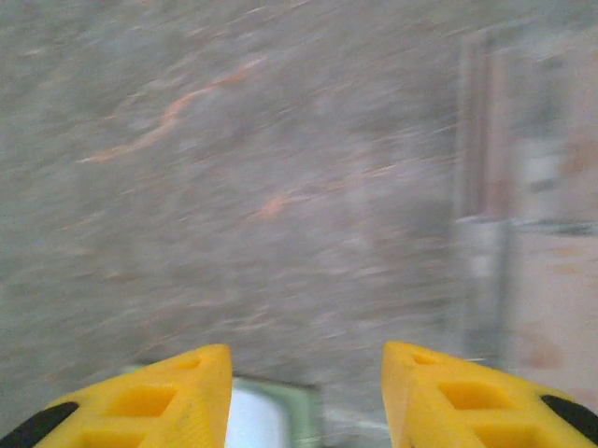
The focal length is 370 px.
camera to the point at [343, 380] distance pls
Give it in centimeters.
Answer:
24.2 cm
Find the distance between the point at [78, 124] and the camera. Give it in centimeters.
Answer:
31.7 cm
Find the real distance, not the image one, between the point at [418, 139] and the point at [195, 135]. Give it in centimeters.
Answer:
16.2 cm
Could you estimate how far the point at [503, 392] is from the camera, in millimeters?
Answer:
65 mm
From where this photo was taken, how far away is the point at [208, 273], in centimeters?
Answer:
27.6 cm
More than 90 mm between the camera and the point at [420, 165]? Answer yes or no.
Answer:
yes
